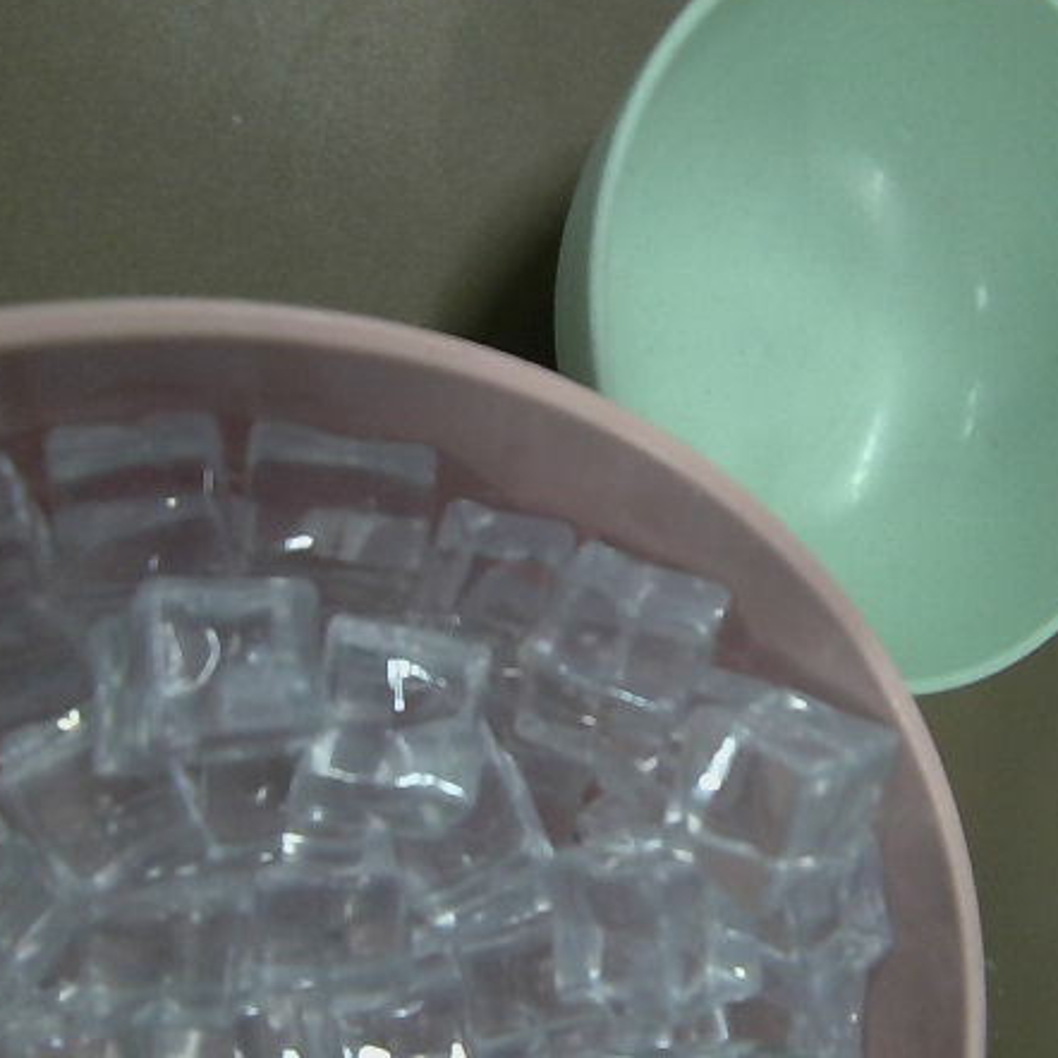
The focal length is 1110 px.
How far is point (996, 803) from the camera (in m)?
0.29
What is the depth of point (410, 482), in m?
0.15
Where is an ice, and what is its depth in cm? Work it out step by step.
Position in the image: (341, 501)
Edges: (254, 505), (427, 535)
Span in pixels = sqrt((427 - 254)**2 + (535 - 505)**2) = 176 px
Real span ~ 2.3 cm
Depth = focal length * real span / span in pixels = 1110 * 2.3 / 176 = 14.5 cm
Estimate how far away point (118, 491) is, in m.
0.14
